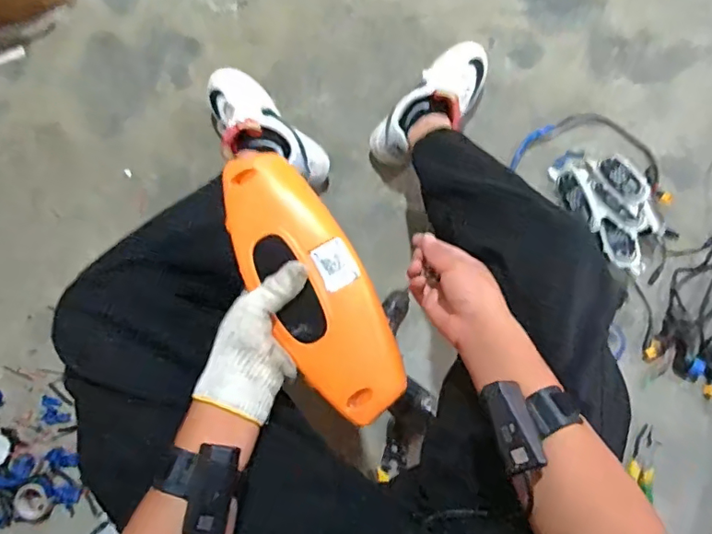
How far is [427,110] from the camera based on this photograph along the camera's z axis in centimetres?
86.1

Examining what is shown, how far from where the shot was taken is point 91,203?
0.981 metres

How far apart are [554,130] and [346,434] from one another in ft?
2.192

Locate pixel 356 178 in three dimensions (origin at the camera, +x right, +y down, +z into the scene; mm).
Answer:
(3, -164, 964)

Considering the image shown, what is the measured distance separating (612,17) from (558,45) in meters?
0.124

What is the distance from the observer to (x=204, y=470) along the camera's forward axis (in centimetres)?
41.3

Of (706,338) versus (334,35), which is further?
(334,35)

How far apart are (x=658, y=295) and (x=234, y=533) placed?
792mm

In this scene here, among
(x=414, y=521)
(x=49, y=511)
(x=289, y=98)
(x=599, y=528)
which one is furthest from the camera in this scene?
(x=289, y=98)

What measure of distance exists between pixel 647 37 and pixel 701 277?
489mm

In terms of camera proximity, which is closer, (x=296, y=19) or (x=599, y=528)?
(x=599, y=528)

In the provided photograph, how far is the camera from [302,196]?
0.548 meters

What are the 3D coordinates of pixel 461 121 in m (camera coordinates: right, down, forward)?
(0.200, -0.272, 0.974)

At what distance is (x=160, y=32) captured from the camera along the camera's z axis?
1034 millimetres

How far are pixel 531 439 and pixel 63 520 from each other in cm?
77.2

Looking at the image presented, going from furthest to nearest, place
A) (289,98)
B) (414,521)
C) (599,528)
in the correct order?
(289,98), (414,521), (599,528)

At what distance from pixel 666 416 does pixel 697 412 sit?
0.178 ft

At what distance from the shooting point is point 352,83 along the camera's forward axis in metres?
1.006

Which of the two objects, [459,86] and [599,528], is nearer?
[599,528]

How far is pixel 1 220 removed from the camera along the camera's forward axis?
96.8cm

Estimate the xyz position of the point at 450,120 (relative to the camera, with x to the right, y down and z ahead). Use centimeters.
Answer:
(15.6, -24.0, 84.8)

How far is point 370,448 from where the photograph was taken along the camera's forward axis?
84.2 centimetres

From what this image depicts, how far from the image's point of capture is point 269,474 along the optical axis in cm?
48.7
